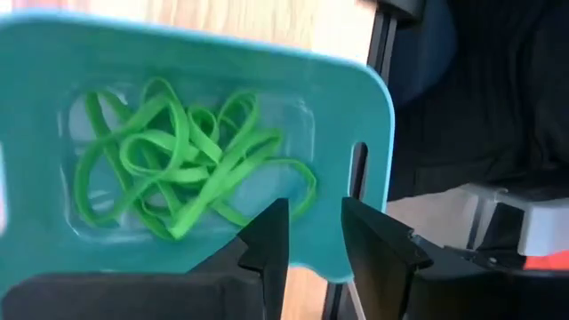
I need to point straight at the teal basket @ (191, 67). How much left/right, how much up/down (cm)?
5.3 centimeters left and 5.2 centimeters up to line up with the teal basket @ (191, 67).
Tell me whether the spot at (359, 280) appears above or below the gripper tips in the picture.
The spot at (359, 280) appears below the gripper tips in the picture.
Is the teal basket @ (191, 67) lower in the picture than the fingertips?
No.
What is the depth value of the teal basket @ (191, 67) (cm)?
Roughly 13.0 centimeters from the viewpoint.
